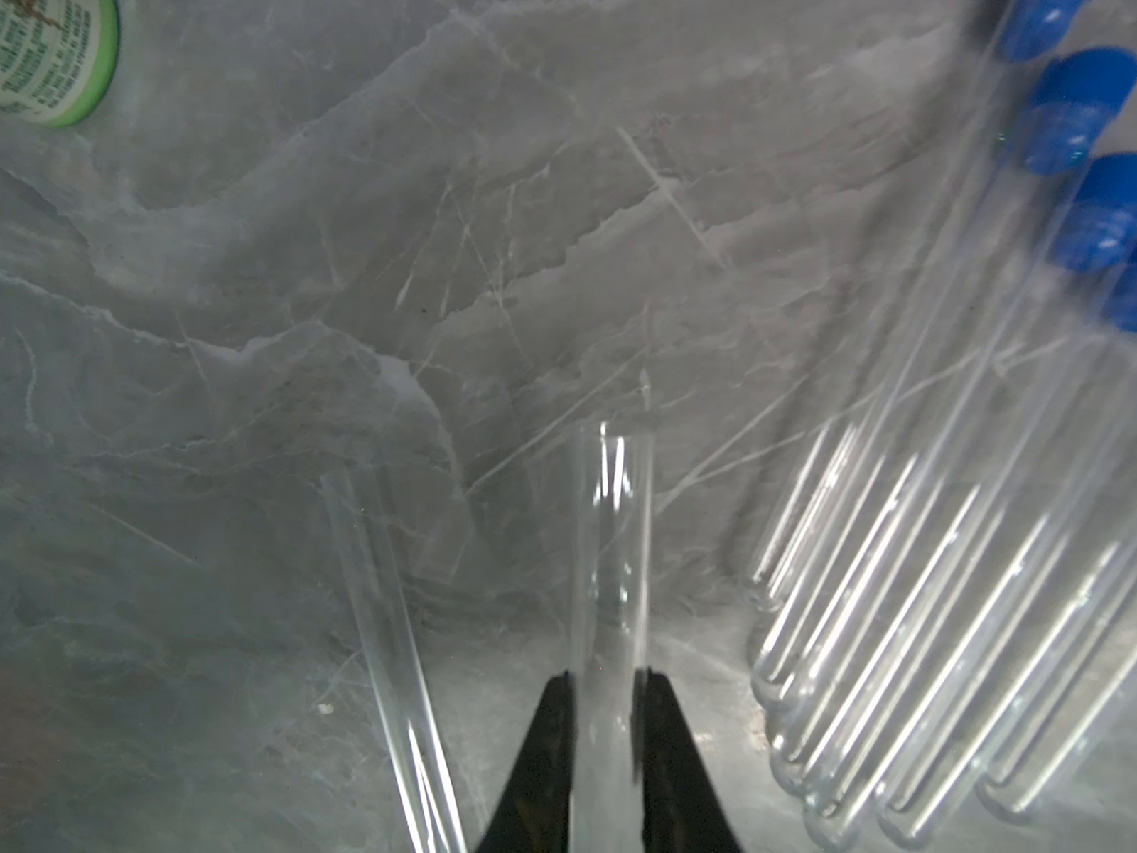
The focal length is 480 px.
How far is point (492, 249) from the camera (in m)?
0.146
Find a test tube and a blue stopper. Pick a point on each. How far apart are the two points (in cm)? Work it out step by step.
Test tube: pixel (612, 451), depth ≈ 14.0 cm
Blue stopper: pixel (1129, 179), depth ≈ 10.0 cm
Gap across the image ≈ 12.4 cm
Depth gap = 14.0 - 10.0 = 4.0 cm
Distance = √(gap across the image² + depth gap²) = √(12.4² + 4.0²) = 13.0 cm
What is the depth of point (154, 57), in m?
0.175
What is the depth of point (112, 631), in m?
0.189
